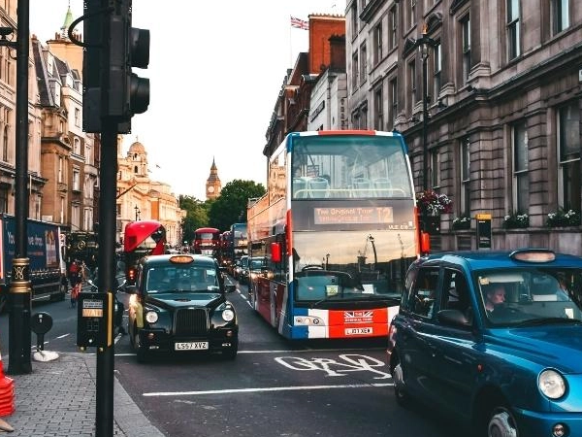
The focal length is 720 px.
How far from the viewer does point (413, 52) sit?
34731mm

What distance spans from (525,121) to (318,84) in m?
36.2

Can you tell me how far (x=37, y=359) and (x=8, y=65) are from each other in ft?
130

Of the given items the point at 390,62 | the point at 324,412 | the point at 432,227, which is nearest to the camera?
the point at 324,412

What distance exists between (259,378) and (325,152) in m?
5.13

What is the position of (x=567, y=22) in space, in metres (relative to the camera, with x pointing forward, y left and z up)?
(20.66, -8.12, 5.73)

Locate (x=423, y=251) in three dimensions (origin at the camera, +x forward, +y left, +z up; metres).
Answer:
(13.90, -2.58, -0.63)

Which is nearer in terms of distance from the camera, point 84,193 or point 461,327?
point 461,327

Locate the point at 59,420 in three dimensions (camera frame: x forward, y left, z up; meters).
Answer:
(7.57, 2.40, -2.10)

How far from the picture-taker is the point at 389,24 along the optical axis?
130 ft

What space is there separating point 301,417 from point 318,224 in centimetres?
617

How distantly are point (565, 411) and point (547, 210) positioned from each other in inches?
694

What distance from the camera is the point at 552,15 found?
843 inches

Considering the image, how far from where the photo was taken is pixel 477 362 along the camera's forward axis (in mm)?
6076

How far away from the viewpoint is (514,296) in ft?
21.4

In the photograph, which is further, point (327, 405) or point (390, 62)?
point (390, 62)

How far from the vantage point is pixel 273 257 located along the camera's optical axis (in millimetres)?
14789

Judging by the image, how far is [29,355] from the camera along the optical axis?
1068cm

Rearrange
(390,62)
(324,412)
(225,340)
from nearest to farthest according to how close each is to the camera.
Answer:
(324,412) < (225,340) < (390,62)

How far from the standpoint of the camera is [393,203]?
46.1 feet

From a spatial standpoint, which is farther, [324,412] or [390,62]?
[390,62]

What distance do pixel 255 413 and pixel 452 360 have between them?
9.10 ft

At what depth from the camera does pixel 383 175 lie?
1418 centimetres
